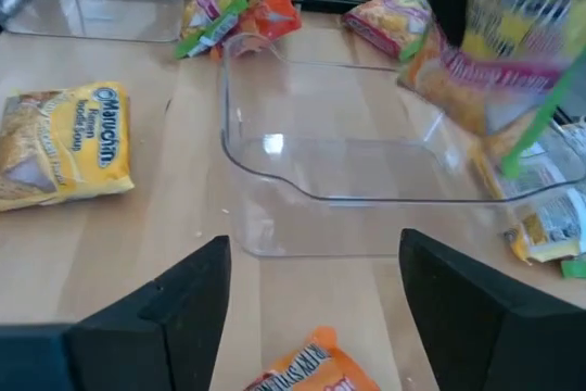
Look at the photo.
Operator: Counting sideways only, which of the orange-red noodle packet at <317, 368> or the yellow packet at <62, 147> sits farther from the right side of the frame? Return JSON.
Robot: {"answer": "the yellow packet"}
Operator: From the camera's viewpoint, would 'go left of the orange-red noodle packet at <317, 368>' be a good hint for finding the yellow packet at <62, 147>? Return JSON.
Robot: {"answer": "yes"}
